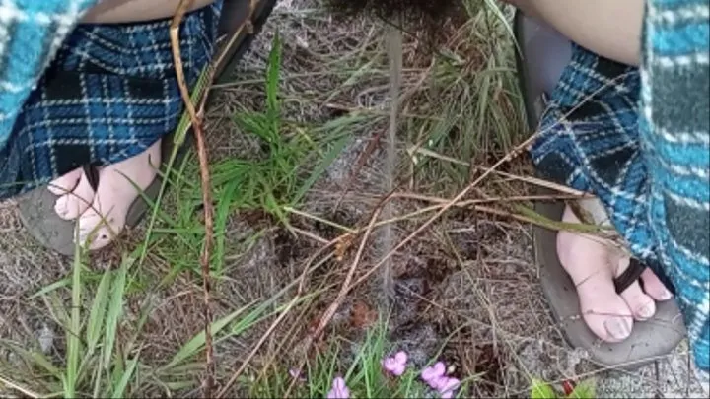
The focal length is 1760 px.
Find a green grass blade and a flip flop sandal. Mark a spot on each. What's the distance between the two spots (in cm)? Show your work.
Green grass blade: pixel (114, 311), depth: about 110.9 cm
Flip flop sandal: pixel (552, 272), depth: about 122.7 cm
Gap across the image: about 29.0 cm
Depth gap = 122.7 - 110.9 = 11.8 cm
Total distance = sqrt(gap across the image^2 + depth gap^2) = sqrt(29.0^2 + 11.8^2) = 31.3 cm
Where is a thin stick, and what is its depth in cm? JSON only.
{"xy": [477, 182], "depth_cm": 110.5}
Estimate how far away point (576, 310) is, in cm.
122.0
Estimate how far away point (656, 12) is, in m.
0.857
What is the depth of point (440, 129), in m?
1.275
